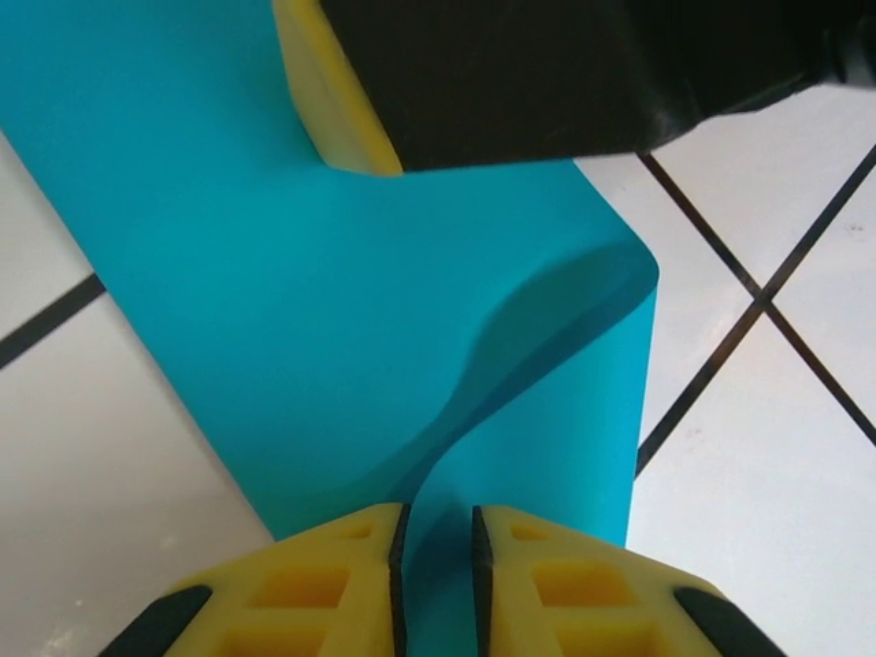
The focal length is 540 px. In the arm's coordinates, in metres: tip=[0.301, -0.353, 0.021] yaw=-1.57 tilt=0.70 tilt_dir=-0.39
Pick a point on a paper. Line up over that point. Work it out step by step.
Paper: pixel (342, 342)
Where the gripper would land: (427, 519)
Gap right in the picture ≈ -0.017 m
Gap up in the picture ≈ 0.034 m
Picture right, in the arm's axes = (cos(yaw), sin(yaw)) = (cos(-1.57), sin(-1.57)) = (0.001, -1.000)
Picture up, in the arm's axes = (-sin(yaw), cos(yaw)) = (1.000, 0.001)
Move = gap right × picture right + gap up × picture up = -0.017 × (0.001, -1.000) + 0.034 × (1.000, 0.001) = (0.034, 0.017) m
Target = tip + move = (0.301, -0.353) + (0.034, 0.017) = (0.335, -0.336) m
Length of the move = √(0.034² + 0.017²) = 0.038 m
Lined up before moving (within 0.02 m)? 0.038 ≥ 0.02, so no
